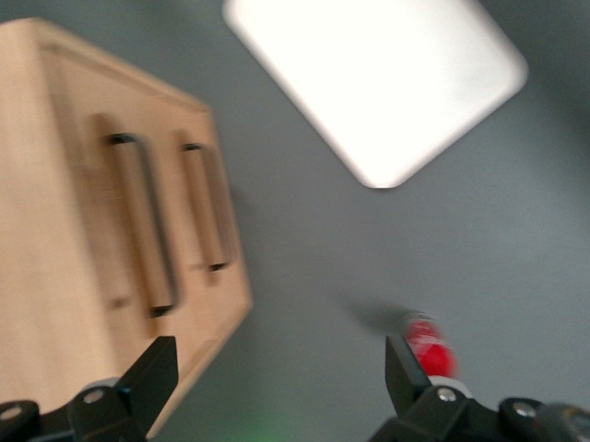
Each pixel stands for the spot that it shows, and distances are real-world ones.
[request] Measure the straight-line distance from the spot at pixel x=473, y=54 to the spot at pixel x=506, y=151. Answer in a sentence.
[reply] The spot at pixel x=473, y=54 and the spot at pixel x=506, y=151 sit about 0.148 metres from each other.
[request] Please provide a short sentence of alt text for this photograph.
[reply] A blurred view past black gripper fingers shows a light wooden cabinet, a white rounded shape and a red object on a grey surface.
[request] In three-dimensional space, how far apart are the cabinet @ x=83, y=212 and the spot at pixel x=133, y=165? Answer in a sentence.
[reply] The cabinet @ x=83, y=212 and the spot at pixel x=133, y=165 are 0.069 metres apart.
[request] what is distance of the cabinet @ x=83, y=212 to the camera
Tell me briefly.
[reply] Measured from the camera, the cabinet @ x=83, y=212 is 0.270 metres away.
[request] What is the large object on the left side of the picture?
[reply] A wooden cabinet with dark handles
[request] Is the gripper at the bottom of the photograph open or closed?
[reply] It is open.
